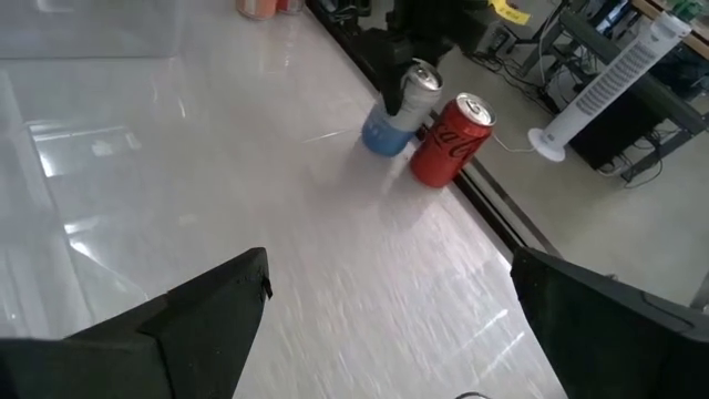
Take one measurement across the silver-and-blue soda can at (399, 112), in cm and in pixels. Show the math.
True size ≈ 13.3 cm
Edge pixels: (371, 149), (434, 69)
Size in the image = √((434 − 371)² + (149 − 69)²) = 102 px
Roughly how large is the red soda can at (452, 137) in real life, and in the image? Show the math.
True size ≈ 12.7 cm
Edge pixels: (419, 178), (483, 101)
Size in the image = √((483 − 419)² + (178 − 101)²) = 100 px
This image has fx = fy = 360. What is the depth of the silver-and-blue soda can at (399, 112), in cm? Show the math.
Distance = focal length × true size / size in the image = 360 × 13.3 / 102 = 46.9 cm
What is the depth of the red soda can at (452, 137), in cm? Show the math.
Distance = focal length × true size / size in the image = 360 × 12.7 / 100 = 45.7 cm
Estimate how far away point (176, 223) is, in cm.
34.5
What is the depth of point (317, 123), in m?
0.499
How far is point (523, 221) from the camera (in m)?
2.008
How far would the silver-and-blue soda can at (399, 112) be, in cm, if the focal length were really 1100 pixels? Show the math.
Distance = focal length × true size / size in the image = 1100 × 13.3 / 102 = 143.4 cm
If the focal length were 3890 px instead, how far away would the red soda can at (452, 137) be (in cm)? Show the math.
Distance = focal length × true size / size in the image = 3890 × 12.7 / 100 = 494.0 cm
